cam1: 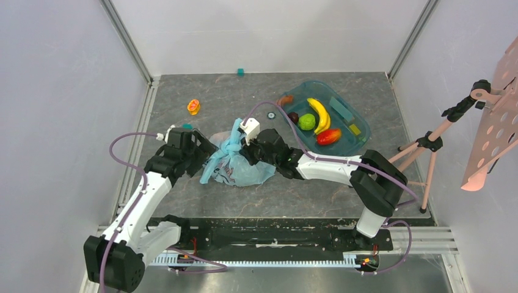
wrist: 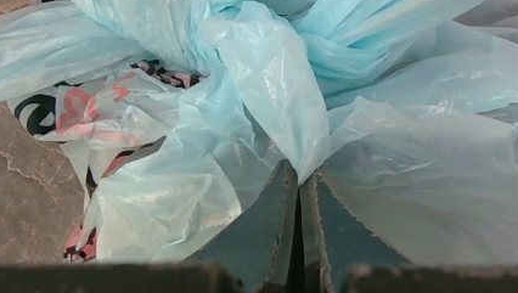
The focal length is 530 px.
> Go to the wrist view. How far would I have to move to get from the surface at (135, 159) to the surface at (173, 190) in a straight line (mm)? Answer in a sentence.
Measured point to point, the surface at (135, 159) and the surface at (173, 190) are 23 mm apart.
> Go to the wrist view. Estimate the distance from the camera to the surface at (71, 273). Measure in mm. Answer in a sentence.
In camera coordinates, the surface at (71, 273) has a depth of 36 mm.
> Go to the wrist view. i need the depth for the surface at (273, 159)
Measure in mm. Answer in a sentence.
The surface at (273, 159) appears at a camera distance of 151 mm.
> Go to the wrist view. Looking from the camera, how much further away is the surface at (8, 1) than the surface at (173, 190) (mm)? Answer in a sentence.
Along the depth axis, the surface at (8, 1) lies beyond the surface at (173, 190) by 172 mm.
